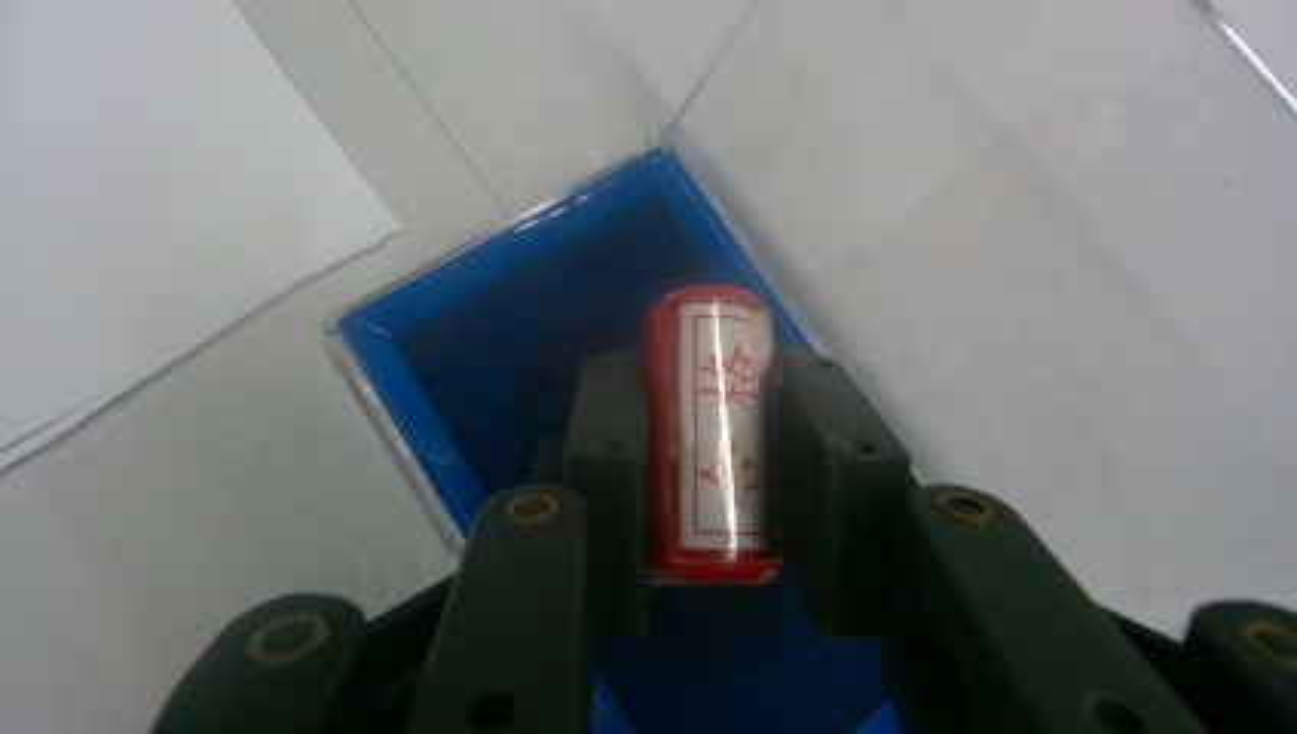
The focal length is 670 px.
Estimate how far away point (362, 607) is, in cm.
13.6
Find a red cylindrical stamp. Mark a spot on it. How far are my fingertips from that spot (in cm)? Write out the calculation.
Where the fingertips would meet: pixel (699, 417), depth ≈ 11.2 cm
Red cylindrical stamp: pixel (708, 337), depth ≈ 9.5 cm
Ahead = object depth - fingertip depth = 9.5 - 11.2 = -1.7 cm
Right of the fingertips ≈ 0.0 cm
Down from the fingertips ≈ -1.3 cm
Total distance = √(ahead² + right² + down²) = √((-1.7)² + 0.0² + (-1.3)²) = 2.1 cm
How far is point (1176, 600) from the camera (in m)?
0.16
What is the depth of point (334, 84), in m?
0.16
